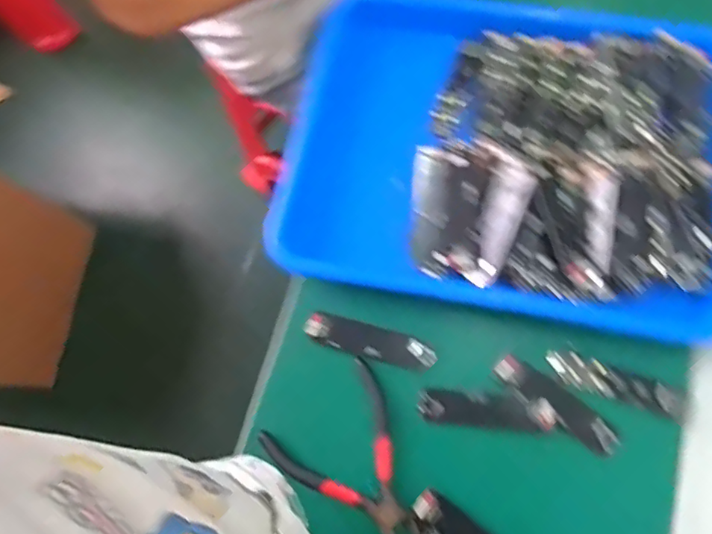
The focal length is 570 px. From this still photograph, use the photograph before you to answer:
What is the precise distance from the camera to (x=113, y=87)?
148.7cm

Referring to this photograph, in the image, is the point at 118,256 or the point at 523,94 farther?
the point at 118,256

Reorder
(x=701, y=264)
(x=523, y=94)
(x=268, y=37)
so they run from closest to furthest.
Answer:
(x=701, y=264)
(x=523, y=94)
(x=268, y=37)

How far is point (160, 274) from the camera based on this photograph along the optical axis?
1.58 meters

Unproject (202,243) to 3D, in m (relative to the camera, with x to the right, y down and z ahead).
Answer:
(-0.401, -0.065, 1.573)

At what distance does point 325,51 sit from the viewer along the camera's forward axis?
466 mm

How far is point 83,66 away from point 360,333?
1352 millimetres

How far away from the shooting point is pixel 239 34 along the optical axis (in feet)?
2.22

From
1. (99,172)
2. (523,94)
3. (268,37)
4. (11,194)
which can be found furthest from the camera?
(99,172)

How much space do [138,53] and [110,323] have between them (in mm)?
690

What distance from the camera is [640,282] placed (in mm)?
374

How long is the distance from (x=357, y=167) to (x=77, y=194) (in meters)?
1.30

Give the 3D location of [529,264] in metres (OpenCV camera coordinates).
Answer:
(0.122, -0.002, 0.388)

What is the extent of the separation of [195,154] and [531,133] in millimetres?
1259

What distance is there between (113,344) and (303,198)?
129.0 centimetres

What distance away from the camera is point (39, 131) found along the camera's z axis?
1.51 m

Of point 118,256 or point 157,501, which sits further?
point 118,256

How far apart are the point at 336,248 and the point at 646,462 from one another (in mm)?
265

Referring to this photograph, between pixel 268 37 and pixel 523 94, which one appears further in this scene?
pixel 268 37

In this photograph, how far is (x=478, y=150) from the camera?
41.6cm

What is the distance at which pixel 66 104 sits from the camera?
4.893 feet

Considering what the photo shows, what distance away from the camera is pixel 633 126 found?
401 mm

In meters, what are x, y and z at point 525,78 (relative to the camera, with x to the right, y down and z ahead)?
(0.138, -0.153, 0.442)
